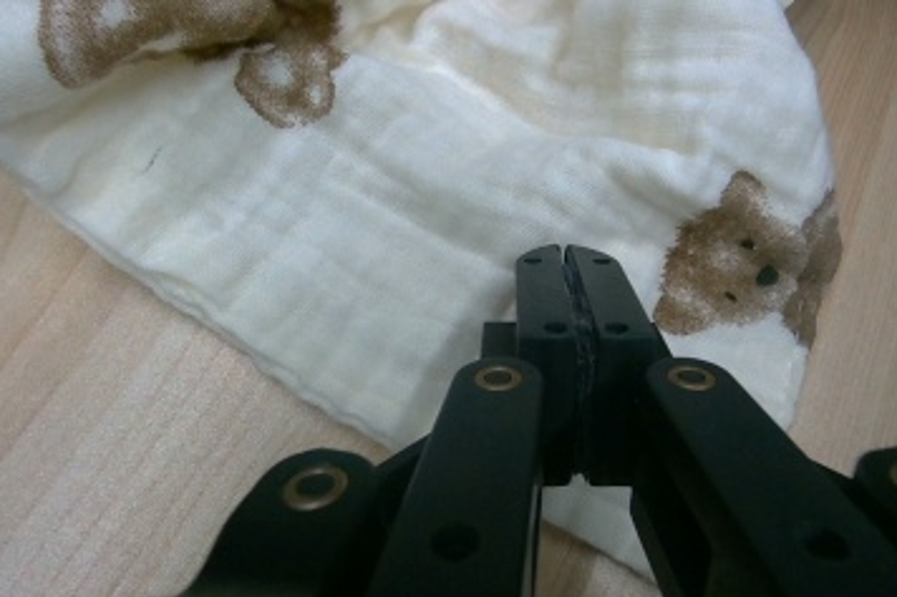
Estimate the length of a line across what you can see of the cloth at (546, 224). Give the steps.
Real size ≈ 16.2 cm
Endpoints: (64, 224), (835, 224)
Size in pixels = 835 - 64 = 771 px
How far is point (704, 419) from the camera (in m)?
0.064
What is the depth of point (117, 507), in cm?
9.0
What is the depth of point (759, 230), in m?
0.101
